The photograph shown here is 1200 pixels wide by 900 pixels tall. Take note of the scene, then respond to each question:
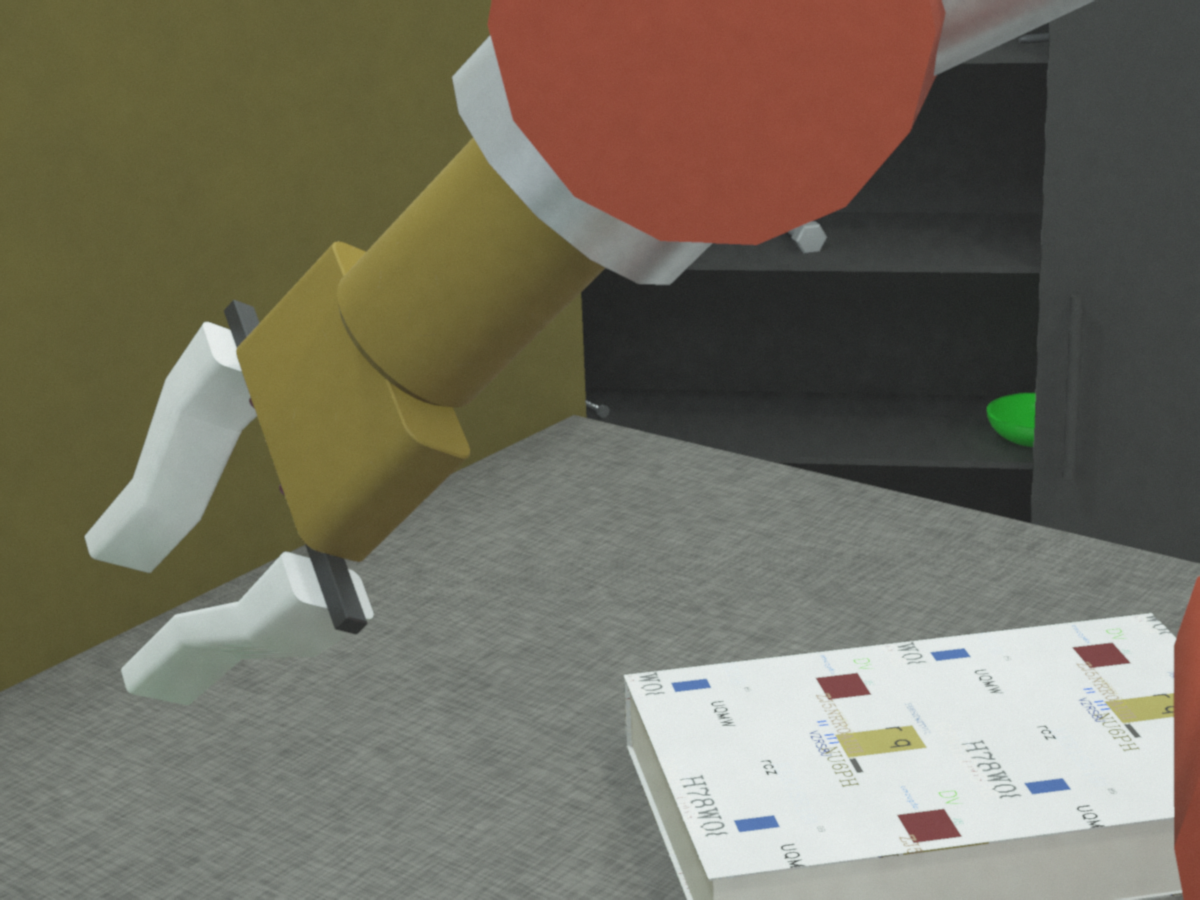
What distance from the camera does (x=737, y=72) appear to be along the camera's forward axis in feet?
1.657

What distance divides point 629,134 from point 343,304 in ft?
0.376

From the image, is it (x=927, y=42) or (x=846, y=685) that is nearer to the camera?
(x=927, y=42)

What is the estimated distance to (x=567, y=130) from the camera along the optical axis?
520 millimetres

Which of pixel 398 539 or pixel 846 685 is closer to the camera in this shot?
pixel 846 685

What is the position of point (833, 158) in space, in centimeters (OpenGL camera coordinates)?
(5.5, 6.8, -50.7)

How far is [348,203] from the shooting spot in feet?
3.675

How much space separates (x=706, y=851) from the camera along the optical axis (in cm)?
78.7

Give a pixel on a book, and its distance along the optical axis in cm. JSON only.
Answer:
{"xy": [920, 768], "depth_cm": 83.6}

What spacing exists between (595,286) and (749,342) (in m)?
0.157

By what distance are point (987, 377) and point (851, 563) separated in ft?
3.248

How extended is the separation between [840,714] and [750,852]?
4.33 inches

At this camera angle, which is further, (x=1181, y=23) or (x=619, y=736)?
(x=1181, y=23)

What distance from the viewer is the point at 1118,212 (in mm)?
1787

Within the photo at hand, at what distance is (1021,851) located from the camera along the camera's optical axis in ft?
2.598

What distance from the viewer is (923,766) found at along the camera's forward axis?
2.748ft

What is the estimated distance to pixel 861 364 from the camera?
6.773 ft

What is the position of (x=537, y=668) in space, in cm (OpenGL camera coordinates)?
(-2.9, -10.1, -100.2)
